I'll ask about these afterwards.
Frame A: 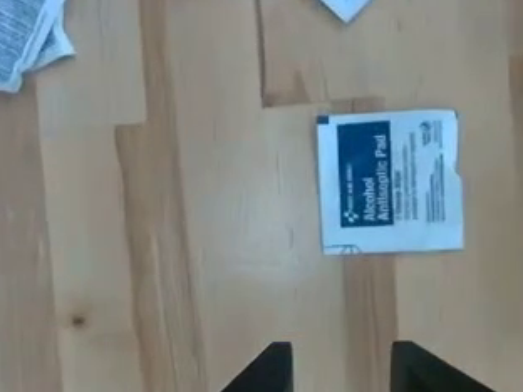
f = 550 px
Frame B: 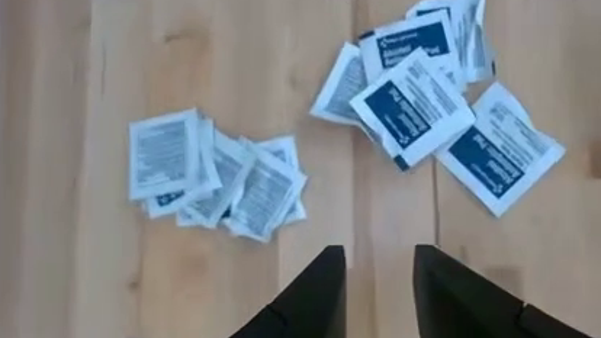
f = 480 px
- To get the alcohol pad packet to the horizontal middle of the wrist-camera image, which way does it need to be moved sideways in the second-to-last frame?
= left
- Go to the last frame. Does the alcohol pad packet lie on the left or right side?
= right
